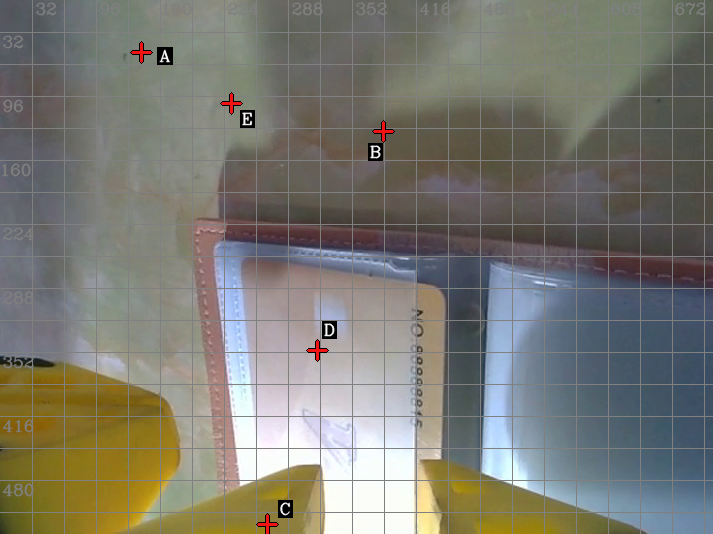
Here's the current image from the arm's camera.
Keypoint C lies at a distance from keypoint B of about 76 millimetres.
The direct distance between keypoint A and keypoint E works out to 39 millimetres.
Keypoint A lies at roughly 148 millimetres from the camera.
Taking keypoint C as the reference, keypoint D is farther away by 49 millimetres.
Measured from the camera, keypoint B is 108 millimetres away.
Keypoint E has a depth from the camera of 131 millimetres.
